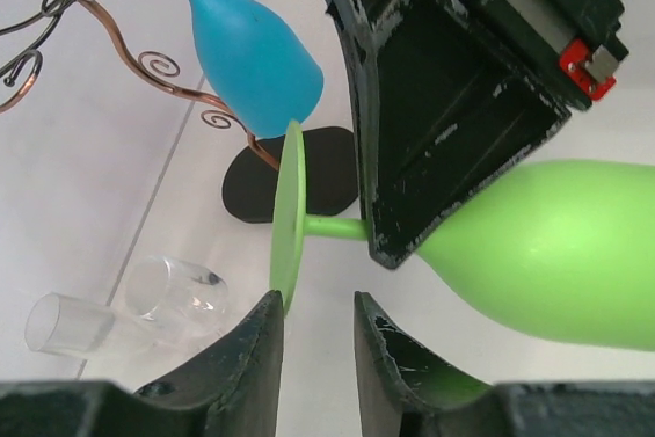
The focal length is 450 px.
With respect to the fingers, the stem at pixel x=348, y=228 is located on the right.
Counting only the direction the gripper points, the stem at pixel x=348, y=228 is ahead of the jaw tips by 3.2cm.
